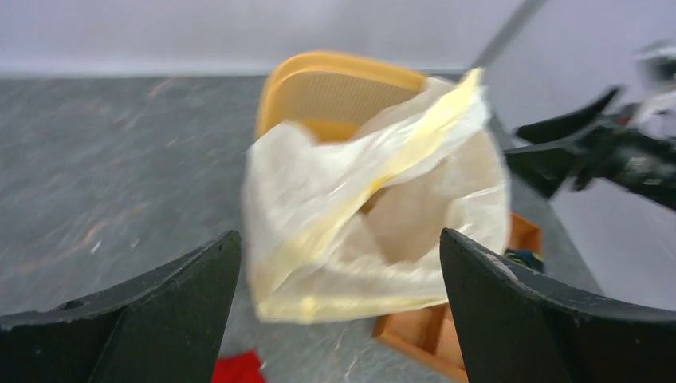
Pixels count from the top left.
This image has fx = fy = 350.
Judging by eye, the spot at (484, 224) is 12.6 inches from the camera.
Judging by eye, the spot at (275, 196) is 10.2 inches from the camera.
Of the two, the spot at (489, 41) and the spot at (261, 247), the one nearest the camera is the spot at (261, 247).
Comparing the spot at (401, 45) with the spot at (206, 49), the nearer to the camera is the spot at (206, 49).
Seen from the camera, the spot at (257, 184) lies at a depth of 10.4 inches.
